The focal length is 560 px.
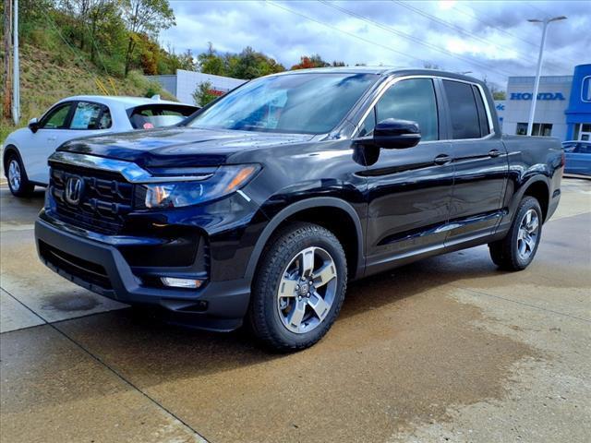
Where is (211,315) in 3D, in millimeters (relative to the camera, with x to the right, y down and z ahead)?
(-466, 516, 3066)

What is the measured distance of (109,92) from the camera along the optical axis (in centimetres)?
3294

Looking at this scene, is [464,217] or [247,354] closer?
[247,354]

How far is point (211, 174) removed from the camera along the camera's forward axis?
3033mm

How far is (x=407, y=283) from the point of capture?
527 cm

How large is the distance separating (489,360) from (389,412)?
103 centimetres

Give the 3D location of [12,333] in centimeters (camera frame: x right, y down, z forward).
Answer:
(-188, 75, 370)

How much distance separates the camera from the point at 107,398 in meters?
2.92

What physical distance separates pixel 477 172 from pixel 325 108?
1620mm

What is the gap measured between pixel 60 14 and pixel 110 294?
3830 cm

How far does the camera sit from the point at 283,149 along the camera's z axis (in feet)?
10.9

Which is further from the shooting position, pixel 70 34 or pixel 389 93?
pixel 70 34

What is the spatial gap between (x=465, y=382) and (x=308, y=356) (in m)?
0.95

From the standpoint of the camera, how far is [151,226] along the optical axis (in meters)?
2.98

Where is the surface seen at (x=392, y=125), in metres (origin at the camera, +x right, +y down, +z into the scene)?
(0.63, -0.61, 3.58)

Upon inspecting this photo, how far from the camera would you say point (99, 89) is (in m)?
32.0

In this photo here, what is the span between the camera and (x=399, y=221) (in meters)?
4.06

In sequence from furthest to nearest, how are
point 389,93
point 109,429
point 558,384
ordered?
1. point 389,93
2. point 558,384
3. point 109,429

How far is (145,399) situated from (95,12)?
39.0m

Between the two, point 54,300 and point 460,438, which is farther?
point 54,300

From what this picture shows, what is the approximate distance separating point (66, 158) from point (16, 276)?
1.95 meters

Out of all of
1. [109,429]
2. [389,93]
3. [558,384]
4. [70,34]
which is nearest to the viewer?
[109,429]

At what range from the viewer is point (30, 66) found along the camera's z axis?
1188 inches
